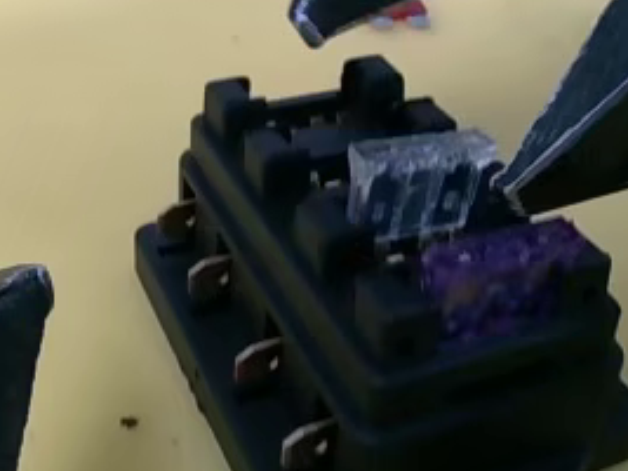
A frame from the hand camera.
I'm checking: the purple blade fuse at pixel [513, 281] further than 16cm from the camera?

No

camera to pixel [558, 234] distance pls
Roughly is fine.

~11cm

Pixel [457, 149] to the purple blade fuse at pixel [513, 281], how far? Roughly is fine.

~2cm

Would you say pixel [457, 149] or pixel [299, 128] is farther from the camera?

Pixel [299, 128]

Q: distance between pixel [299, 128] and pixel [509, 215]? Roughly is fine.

~4cm

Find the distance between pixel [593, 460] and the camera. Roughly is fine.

~12cm

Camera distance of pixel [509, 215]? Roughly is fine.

~12cm

